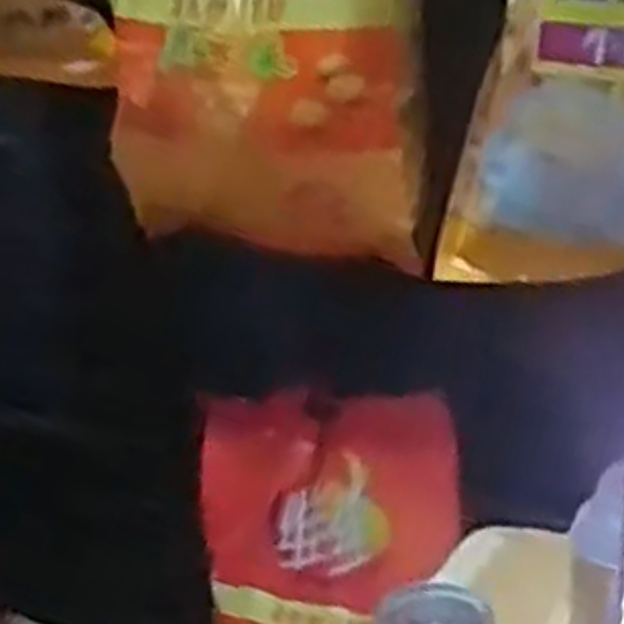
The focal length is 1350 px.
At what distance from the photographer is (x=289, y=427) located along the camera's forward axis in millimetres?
1047

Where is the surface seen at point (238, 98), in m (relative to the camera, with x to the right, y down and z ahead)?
(-0.048, -0.139, 0.888)

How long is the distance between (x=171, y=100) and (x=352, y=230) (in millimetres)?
161

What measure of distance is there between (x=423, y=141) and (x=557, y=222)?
0.105 meters

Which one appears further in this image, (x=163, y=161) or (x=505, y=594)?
(x=163, y=161)

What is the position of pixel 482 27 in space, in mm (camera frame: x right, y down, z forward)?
(106, -177, 851)

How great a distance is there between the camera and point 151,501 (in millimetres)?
1264

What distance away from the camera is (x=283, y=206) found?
911 mm

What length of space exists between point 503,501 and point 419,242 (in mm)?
216

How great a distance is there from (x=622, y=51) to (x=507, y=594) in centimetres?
34.0

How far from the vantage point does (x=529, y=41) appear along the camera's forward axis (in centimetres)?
79.1

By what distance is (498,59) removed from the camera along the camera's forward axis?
0.812 metres

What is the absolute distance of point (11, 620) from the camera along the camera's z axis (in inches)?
48.13

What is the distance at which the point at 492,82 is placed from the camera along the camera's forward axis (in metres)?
0.821

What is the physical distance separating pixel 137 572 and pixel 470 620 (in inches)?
24.29

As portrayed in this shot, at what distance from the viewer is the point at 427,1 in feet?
2.795

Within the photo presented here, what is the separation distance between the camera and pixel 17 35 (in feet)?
3.070

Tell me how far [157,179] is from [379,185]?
0.187 meters

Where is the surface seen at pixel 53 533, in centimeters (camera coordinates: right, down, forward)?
(-24.2, 20.7, 126.1)
